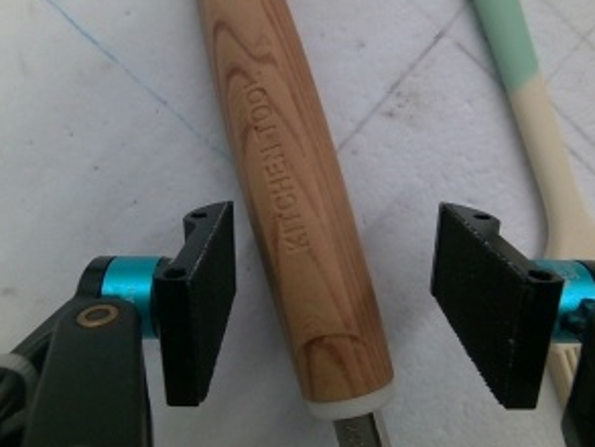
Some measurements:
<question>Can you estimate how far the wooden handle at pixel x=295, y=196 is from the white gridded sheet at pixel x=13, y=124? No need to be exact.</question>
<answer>approximately 7 cm</answer>
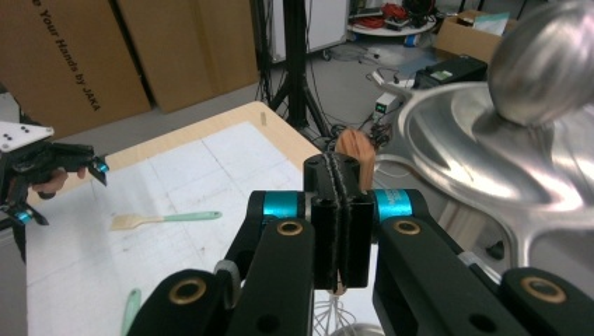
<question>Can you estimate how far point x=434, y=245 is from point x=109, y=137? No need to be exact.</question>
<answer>approximately 210 cm</answer>
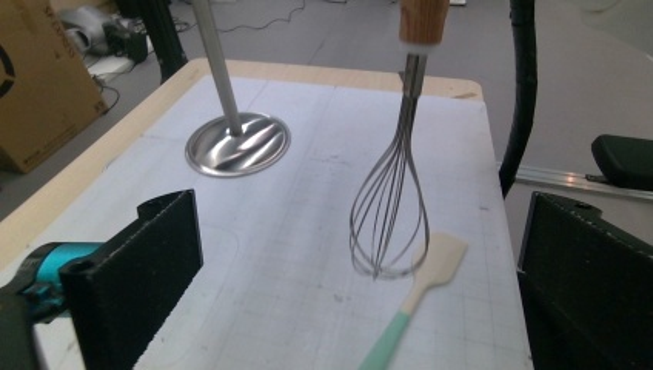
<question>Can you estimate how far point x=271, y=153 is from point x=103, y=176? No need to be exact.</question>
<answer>approximately 22 cm</answer>
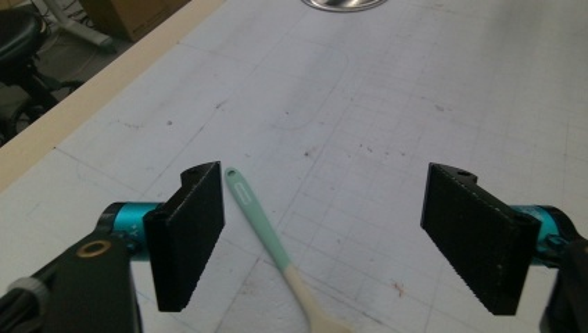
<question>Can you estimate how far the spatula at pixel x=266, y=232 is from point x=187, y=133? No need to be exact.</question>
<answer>approximately 14 cm</answer>
